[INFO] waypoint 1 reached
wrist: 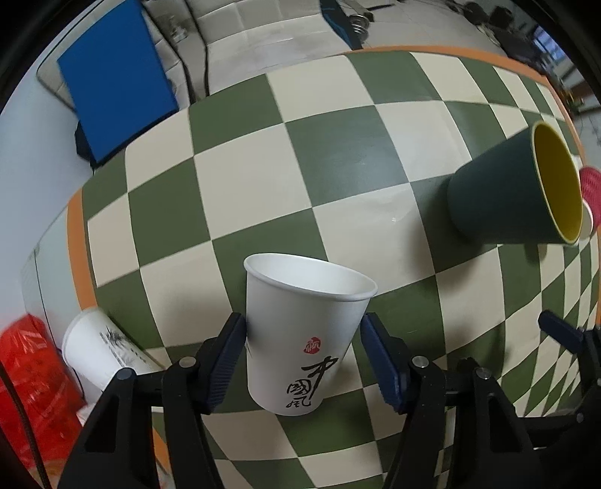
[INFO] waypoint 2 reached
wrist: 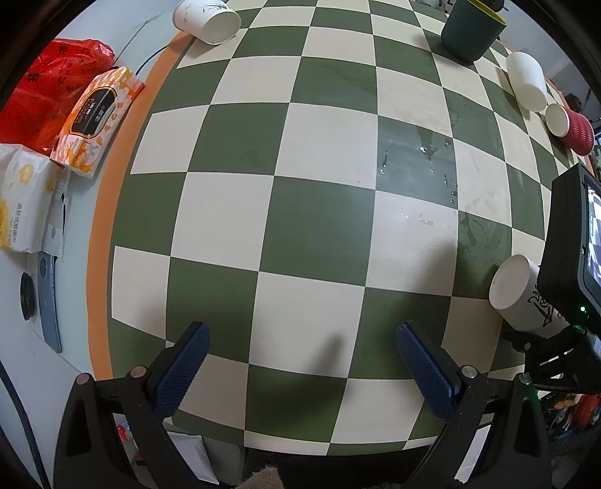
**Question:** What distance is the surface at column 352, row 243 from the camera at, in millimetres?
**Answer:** 165

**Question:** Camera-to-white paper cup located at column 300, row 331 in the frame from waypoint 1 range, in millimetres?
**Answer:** 96

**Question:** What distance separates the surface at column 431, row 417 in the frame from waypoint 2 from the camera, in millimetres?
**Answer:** 155

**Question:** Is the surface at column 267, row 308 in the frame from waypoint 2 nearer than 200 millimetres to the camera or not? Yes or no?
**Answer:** yes

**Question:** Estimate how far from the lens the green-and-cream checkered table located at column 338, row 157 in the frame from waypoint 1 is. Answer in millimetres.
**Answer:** 163

